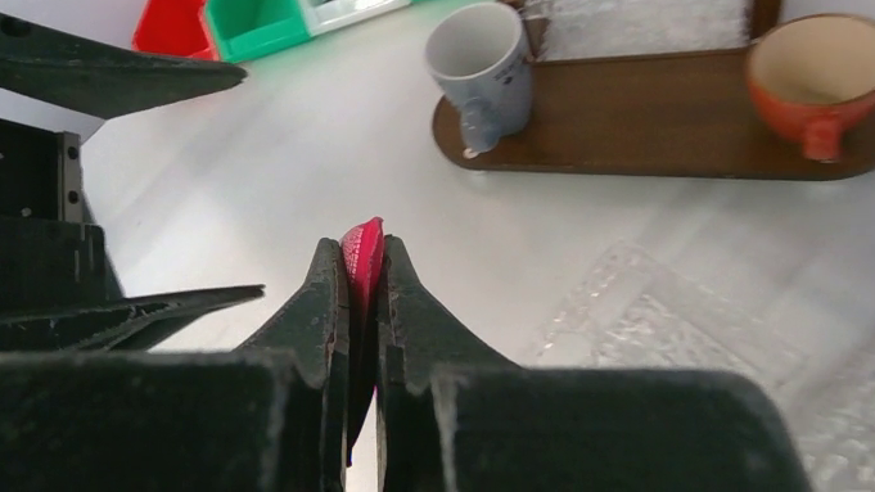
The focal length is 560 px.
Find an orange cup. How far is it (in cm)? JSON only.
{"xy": [822, 62], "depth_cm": 30.1}
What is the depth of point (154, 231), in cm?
60.9
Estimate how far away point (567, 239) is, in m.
0.393
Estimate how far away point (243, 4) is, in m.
0.709
